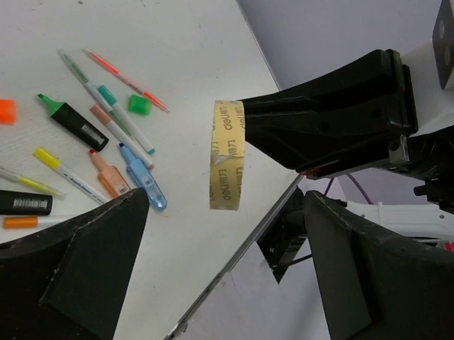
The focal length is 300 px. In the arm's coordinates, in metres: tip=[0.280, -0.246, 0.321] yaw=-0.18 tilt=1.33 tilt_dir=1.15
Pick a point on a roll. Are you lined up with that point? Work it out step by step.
Roll: at (227, 152)
Going straight down, the gripper lands at: (55, 236)
Offset right in the picture: about 0.003 m
Offset up in the picture: about 0.025 m
Picture right, in the arm's axes = (cos(yaw), sin(yaw)) = (cos(-0.18), sin(-0.18)) = (0.984, -0.179)
Picture up, in the arm's axes = (-sin(yaw), cos(yaw)) = (0.179, 0.984)
Move = offset right * picture right + offset up * picture up = 0.003 * (0.984, -0.179) + 0.025 * (0.179, 0.984) = (0.007, 0.024) m
Goal = tip + move = (0.280, -0.246) + (0.007, 0.024) = (0.287, -0.222) m
Length of the move = sqrt(0.007^2 + 0.024^2) = 0.025 m
Lined up (within 0.02 m)? 0.025 >= 0.02, so no
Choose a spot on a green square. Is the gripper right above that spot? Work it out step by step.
Green square: at (139, 103)
Going straight down, the gripper lands at: (55, 236)
Offset right in the picture: about 0.074 m
Offset up in the picture: about 0.206 m
Picture right, in the arm's axes = (cos(yaw), sin(yaw)) = (cos(-0.18), sin(-0.18)) = (0.984, -0.179)
Picture up, in the arm's axes = (-sin(yaw), cos(yaw)) = (0.179, 0.984)
Move = offset right * picture right + offset up * picture up = 0.074 * (0.984, -0.179) + 0.206 * (0.179, 0.984) = (0.110, 0.189) m
Goal = tip + move = (0.280, -0.246) + (0.110, 0.189) = (0.390, -0.057) m
Length of the move = sqrt(0.110^2 + 0.189^2) = 0.219 m
Lined up (within 0.02 m)? 0.219 >= 0.02, so no
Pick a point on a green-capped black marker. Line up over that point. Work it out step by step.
Green-capped black marker: at (71, 123)
Going straight down, the gripper lands at: (55, 236)
Offset right in the picture: about -0.012 m (measured parallel to the ground, though from here the point appears right of the landing spot)
Offset up in the picture: about 0.140 m
Picture right, in the arm's axes = (cos(yaw), sin(yaw)) = (cos(-0.18), sin(-0.18)) = (0.984, -0.179)
Picture up, in the arm's axes = (-sin(yaw), cos(yaw)) = (0.179, 0.984)
Move = offset right * picture right + offset up * picture up = -0.012 * (0.984, -0.179) + 0.140 * (0.179, 0.984) = (0.013, 0.140) m
Goal = tip + move = (0.280, -0.246) + (0.013, 0.140) = (0.293, -0.106) m
Length of the move = sqrt(0.013^2 + 0.140^2) = 0.141 m
Lined up before moving (within 0.02 m)? 0.141 >= 0.02, so no
